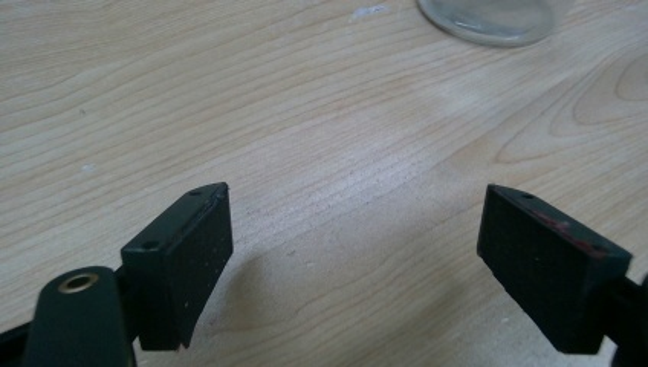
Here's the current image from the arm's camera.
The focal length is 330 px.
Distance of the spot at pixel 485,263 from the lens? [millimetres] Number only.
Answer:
111
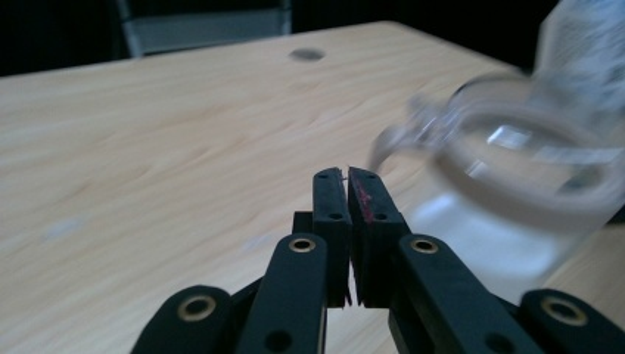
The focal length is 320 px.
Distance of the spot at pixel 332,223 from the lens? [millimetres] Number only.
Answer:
79
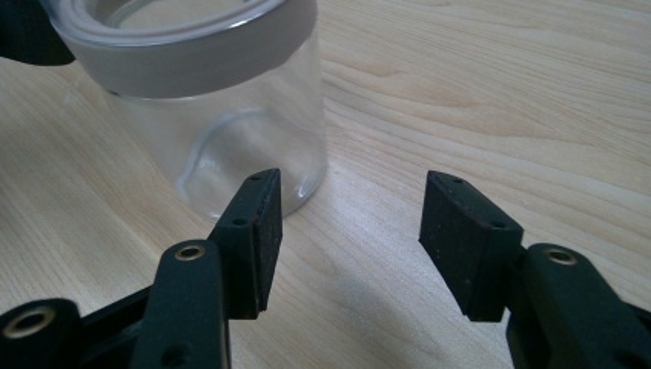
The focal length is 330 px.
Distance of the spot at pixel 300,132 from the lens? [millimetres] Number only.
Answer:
150
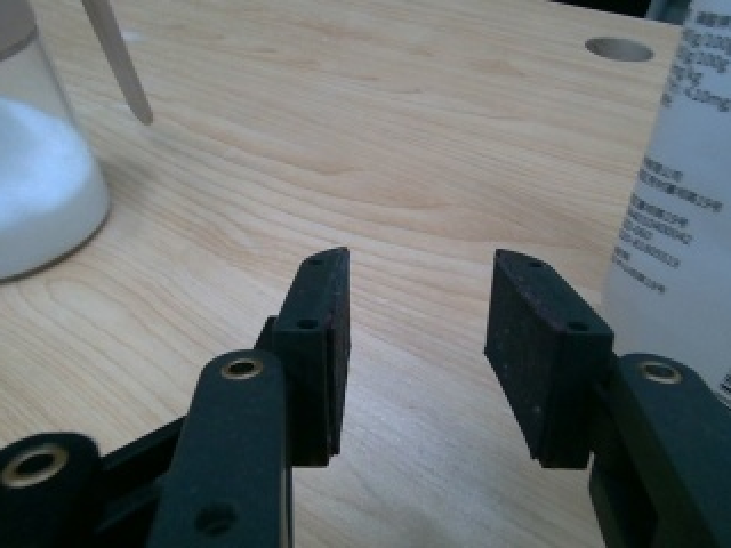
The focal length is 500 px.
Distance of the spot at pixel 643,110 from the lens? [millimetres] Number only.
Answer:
292
